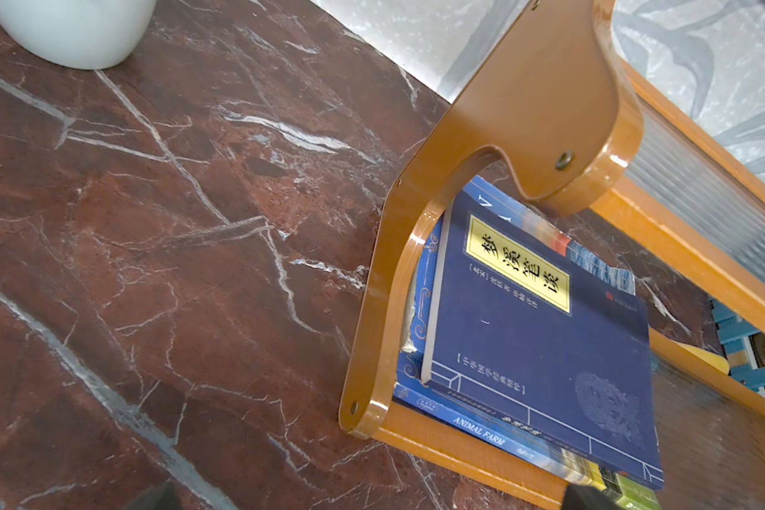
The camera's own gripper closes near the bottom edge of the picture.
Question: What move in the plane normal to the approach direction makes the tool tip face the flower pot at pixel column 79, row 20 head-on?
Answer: 150 mm to the left, then 107 mm up.

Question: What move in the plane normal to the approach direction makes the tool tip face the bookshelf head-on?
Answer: 68 mm to the right, then 68 mm up.

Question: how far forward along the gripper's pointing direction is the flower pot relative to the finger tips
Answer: About 180 mm.

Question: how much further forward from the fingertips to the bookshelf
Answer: About 62 mm.

